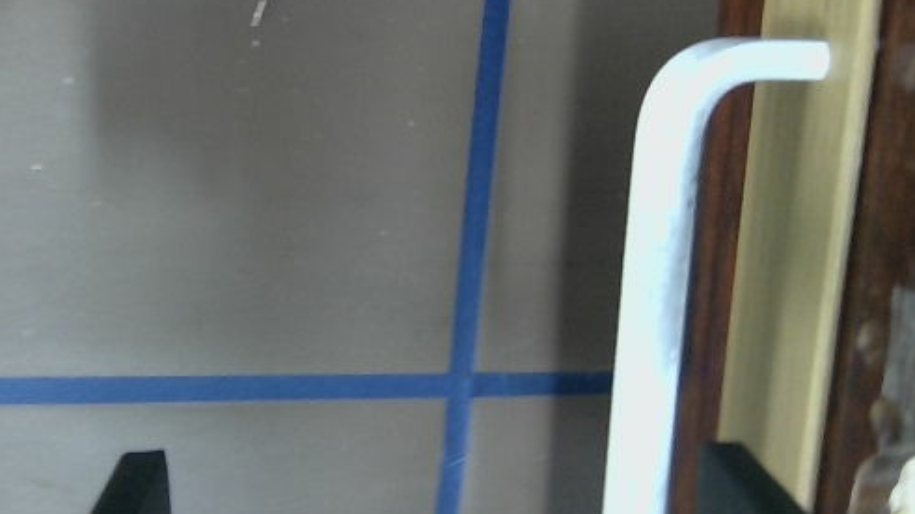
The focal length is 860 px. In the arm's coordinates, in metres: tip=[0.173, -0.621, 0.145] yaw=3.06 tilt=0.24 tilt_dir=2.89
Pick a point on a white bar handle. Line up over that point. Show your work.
White bar handle: at (686, 88)
Going straight down, the gripper lands at: (295, 254)
Offset right in the picture ≈ 0.053 m
Offset up in the picture ≈ 0.069 m
Picture right, in the arm's axes = (cos(yaw), sin(yaw)) = (cos(3.06), sin(3.06)) = (-0.997, 0.082)
Picture up, in the arm's axes = (-sin(yaw), cos(yaw)) = (-0.082, -0.997)
Move = offset right × picture right + offset up × picture up = 0.053 × (-0.997, 0.082) + 0.069 × (-0.082, -0.997) = (-0.058, -0.064) m
Target = tip + move = (0.173, -0.621) + (-0.058, -0.064) = (0.115, -0.685) m
Length of the move = √((-0.058)² + (-0.064)²) = 0.086 m
Already lined up (within 0.02 m)? 0.086 ≥ 0.02, so no
